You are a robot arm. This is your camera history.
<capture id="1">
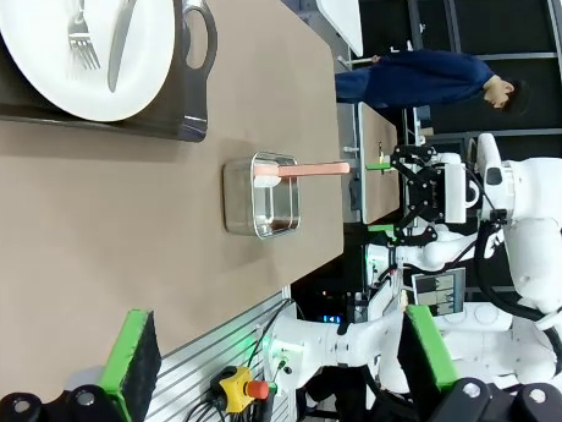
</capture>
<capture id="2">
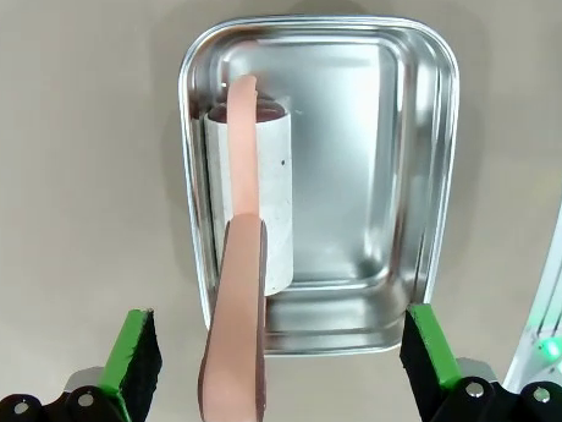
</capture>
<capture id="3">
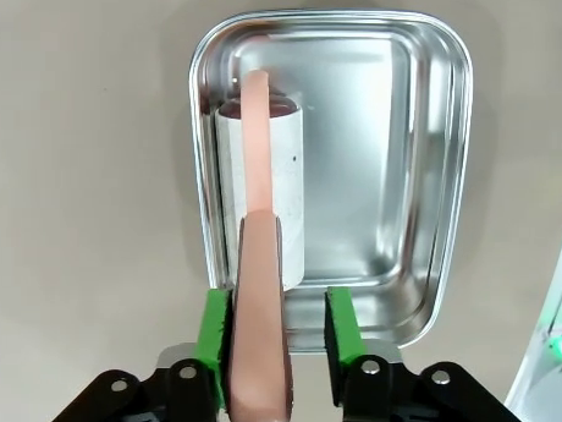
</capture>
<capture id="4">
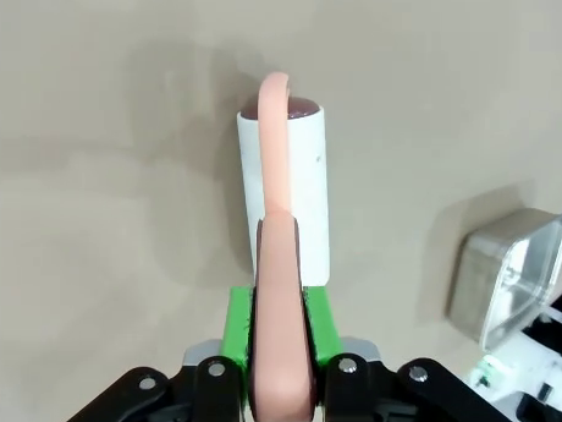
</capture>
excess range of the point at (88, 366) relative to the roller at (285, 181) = 50 mm
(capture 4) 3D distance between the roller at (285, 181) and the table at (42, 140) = 114 mm
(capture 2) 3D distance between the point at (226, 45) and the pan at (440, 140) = 122 mm
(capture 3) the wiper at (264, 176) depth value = 196 mm
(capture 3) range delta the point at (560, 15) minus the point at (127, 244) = -69 mm
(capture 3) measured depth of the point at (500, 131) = 251 mm
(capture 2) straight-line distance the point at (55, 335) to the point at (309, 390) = 213 mm
